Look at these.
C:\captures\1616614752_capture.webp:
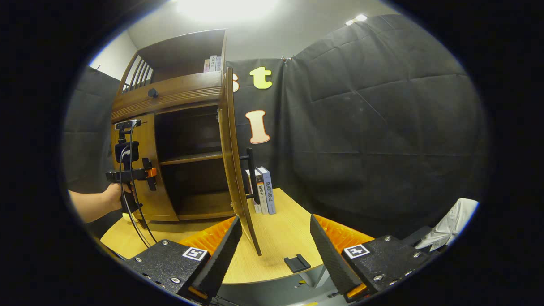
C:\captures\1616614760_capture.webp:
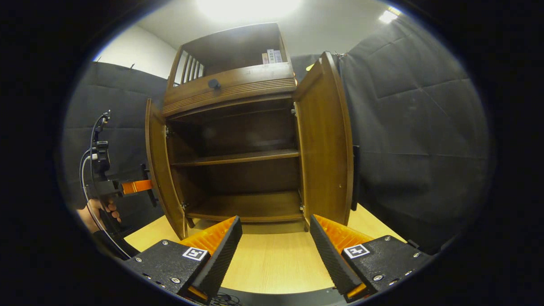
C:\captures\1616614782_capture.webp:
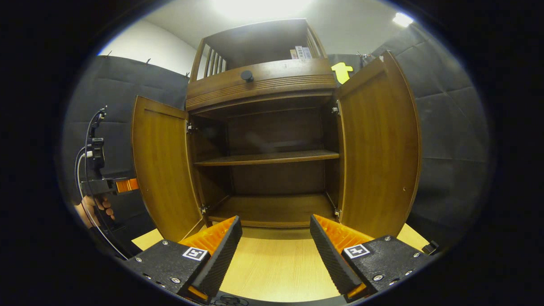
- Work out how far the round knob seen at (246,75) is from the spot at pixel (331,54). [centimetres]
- 122.1 cm
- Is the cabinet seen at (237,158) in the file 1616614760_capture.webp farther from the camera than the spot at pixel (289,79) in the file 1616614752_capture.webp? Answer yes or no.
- No
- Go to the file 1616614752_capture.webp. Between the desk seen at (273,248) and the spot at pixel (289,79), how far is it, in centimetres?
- 131.8 cm
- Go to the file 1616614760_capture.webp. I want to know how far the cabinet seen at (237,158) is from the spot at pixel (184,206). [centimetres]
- 39.3 cm
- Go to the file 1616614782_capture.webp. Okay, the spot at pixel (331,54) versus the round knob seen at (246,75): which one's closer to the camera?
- The round knob seen at (246,75)
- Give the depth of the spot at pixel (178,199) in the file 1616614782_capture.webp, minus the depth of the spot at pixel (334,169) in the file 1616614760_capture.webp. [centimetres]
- 17.5 cm
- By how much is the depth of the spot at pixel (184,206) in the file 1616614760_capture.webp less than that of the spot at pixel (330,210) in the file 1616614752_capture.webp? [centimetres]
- 19.7 cm
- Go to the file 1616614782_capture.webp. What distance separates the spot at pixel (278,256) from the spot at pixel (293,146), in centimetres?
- 60.2 cm
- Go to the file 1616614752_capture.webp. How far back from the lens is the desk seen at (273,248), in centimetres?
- 41.7 cm
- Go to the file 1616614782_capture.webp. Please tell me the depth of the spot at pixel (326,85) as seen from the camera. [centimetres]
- 38.3 cm
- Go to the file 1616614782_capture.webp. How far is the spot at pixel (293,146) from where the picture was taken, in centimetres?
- 76.7 cm
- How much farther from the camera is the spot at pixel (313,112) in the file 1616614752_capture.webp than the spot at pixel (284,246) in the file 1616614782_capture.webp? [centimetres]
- 41.5 cm
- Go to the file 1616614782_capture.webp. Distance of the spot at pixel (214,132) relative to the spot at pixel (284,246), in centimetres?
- 67.8 cm
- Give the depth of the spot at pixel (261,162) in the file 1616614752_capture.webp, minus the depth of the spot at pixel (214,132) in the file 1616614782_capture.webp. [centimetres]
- 53.2 cm
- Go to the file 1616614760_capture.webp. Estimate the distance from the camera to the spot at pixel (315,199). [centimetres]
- 36.1 cm
